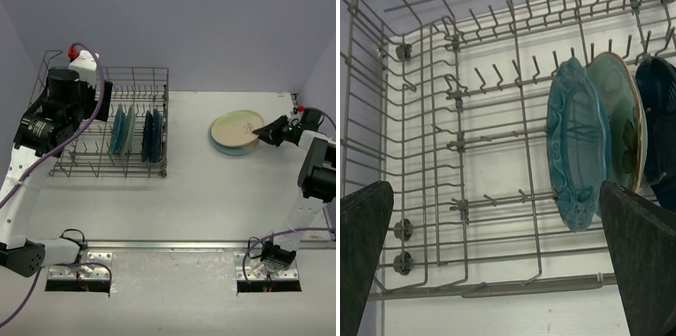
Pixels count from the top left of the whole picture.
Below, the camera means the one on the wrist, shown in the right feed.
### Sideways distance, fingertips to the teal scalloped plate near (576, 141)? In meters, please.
Just about 0.100 meters right.

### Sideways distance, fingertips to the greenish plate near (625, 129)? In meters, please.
Just about 0.135 meters right.

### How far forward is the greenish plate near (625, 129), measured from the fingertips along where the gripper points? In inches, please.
Roughly 7.0 inches ahead of the tips.

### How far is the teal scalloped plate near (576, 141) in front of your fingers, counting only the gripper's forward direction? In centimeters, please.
Estimated 22.6 centimeters.

